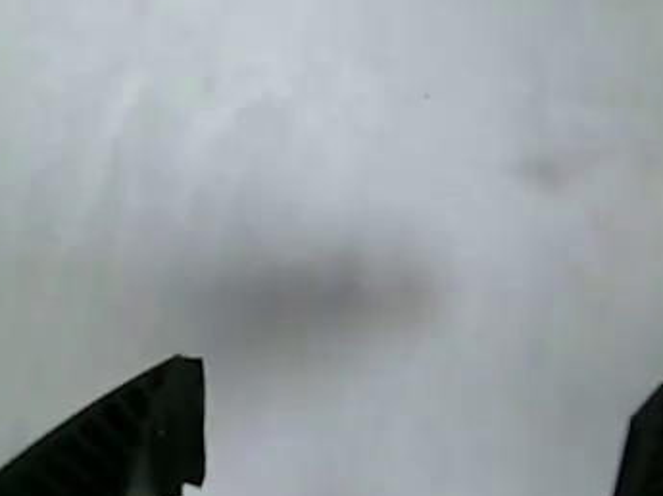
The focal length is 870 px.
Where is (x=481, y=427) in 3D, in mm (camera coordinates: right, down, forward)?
(28, 34, 165)

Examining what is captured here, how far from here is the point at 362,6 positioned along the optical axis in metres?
0.18

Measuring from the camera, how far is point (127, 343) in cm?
16.6

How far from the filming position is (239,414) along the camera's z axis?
0.540 ft

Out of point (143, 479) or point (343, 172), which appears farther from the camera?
point (343, 172)

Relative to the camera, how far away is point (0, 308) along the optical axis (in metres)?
0.17

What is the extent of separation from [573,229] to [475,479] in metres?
0.05

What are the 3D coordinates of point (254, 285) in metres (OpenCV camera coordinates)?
(-0.015, 0.007, 0.168)

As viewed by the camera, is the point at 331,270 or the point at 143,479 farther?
the point at 331,270

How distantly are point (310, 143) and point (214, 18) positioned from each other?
0.03 meters

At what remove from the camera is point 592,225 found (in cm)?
17.2

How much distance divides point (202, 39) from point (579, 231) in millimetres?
83

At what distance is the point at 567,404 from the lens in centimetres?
16.6

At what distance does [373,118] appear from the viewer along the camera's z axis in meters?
0.17

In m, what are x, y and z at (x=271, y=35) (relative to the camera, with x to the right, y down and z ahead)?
(-0.012, -0.043, 0.176)

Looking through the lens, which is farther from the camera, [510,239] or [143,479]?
[510,239]

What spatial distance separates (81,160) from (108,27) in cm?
2.8

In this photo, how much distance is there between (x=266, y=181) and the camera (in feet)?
0.56

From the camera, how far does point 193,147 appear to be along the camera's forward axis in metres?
0.17

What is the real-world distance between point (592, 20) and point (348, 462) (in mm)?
99
